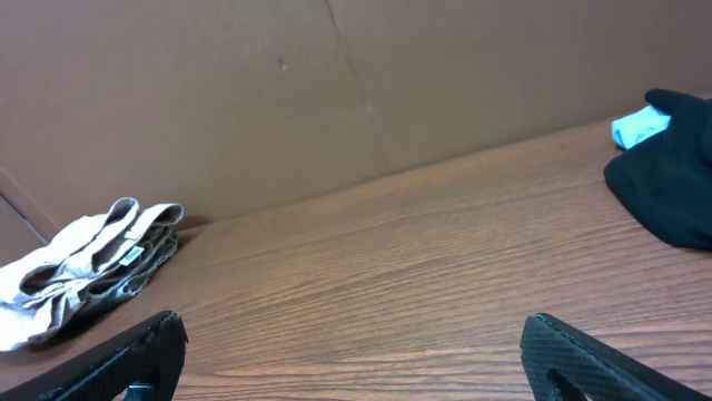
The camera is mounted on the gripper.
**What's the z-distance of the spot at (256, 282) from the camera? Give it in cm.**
roughly 49.5 cm

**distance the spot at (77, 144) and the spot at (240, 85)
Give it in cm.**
roughly 38.8 cm

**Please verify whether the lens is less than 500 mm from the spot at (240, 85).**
no

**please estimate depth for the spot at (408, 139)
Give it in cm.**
roughly 60.8 cm

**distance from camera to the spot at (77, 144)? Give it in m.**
roughly 0.708 m

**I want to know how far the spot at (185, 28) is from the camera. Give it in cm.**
roughly 55.3 cm

